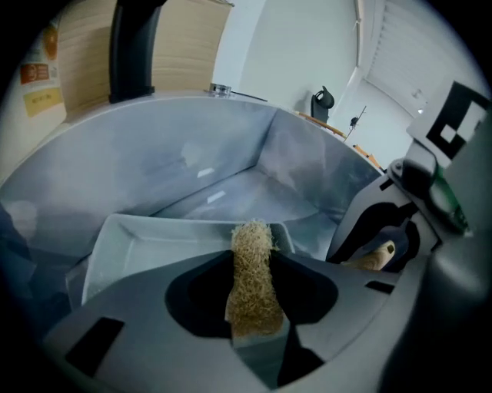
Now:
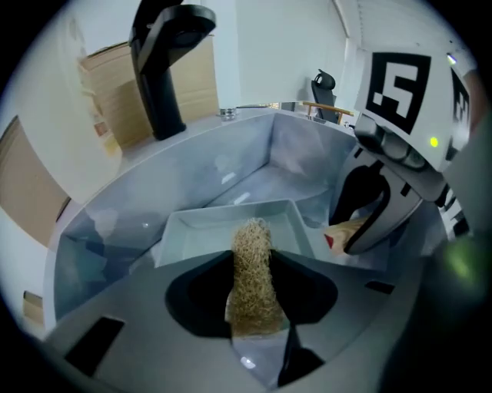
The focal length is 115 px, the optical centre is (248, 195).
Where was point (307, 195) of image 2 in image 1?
[295, 215]
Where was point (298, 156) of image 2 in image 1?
[292, 167]
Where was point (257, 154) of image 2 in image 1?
[243, 152]
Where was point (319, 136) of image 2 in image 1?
[325, 148]
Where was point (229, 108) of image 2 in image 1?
[223, 85]
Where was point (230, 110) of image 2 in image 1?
[223, 87]
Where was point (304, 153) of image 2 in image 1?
[301, 165]
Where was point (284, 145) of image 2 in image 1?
[279, 150]
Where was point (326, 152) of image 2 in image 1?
[327, 169]
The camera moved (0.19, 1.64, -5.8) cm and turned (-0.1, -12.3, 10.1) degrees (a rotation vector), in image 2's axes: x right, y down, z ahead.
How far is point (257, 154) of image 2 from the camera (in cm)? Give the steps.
Same point in image 1: (243, 152)
Lens distortion: small
Without the rotation = (243, 152) rotated by (0.1, 12.3, -10.1) degrees = (260, 151)
Shift in x = 260 - 257 = 3 px, too small to triangulate
Depth ≈ 25.7 cm
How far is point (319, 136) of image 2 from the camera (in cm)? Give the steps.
Same point in image 1: (325, 148)
Lens distortion: too large to triangulate
Depth ≈ 18.7 cm
